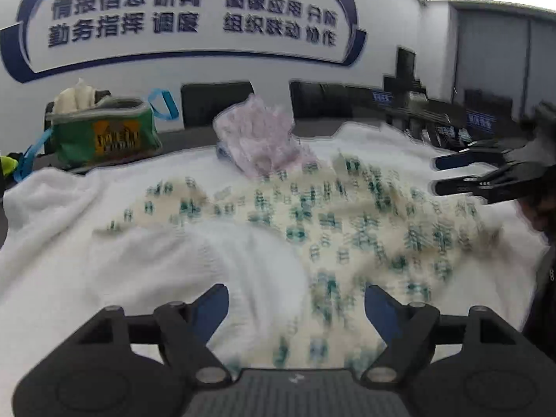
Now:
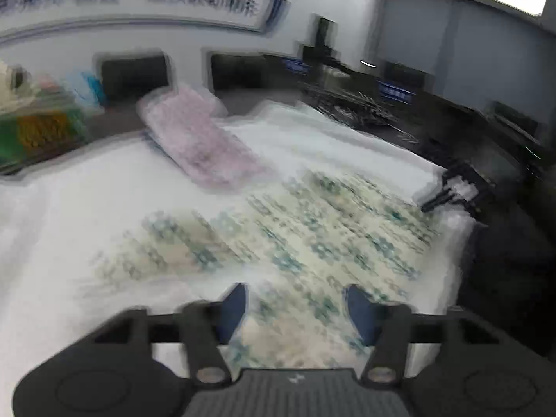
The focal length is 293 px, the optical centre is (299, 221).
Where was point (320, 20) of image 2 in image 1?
[398, 51]
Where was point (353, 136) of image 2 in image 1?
[425, 152]
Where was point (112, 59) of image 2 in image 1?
[194, 86]
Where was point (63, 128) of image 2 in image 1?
[136, 135]
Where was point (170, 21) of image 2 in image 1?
[252, 53]
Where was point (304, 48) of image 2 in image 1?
[385, 78]
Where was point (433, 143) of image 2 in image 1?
hidden
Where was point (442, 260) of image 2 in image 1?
[513, 267]
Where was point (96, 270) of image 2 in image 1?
[133, 244]
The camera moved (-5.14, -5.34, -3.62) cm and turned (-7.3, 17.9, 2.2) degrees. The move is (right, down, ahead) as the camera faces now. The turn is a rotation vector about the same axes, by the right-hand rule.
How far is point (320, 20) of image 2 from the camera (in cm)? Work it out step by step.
In image 1: (398, 51)
Lens distortion: too large to triangulate
Depth ≈ 347.8 cm
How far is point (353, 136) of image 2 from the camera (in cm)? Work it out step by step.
In image 1: (425, 152)
Lens distortion: too large to triangulate
Depth ≈ 85.8 cm
